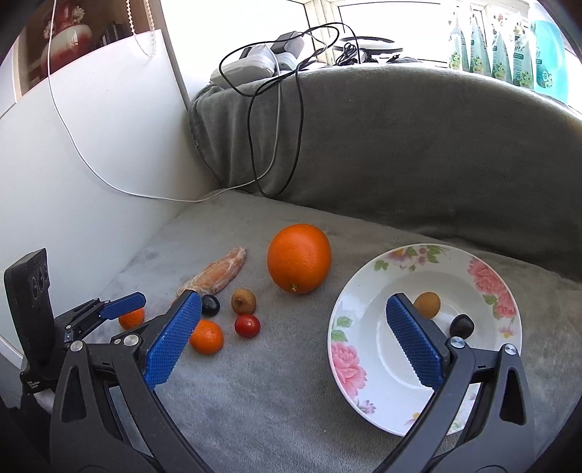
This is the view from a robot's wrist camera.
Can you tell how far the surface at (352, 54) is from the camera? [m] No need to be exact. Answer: 0.37 m, roughly.
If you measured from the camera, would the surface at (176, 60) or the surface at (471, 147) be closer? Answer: The surface at (471, 147), it seems.
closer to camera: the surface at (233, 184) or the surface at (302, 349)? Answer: The surface at (302, 349) is the nearer one.
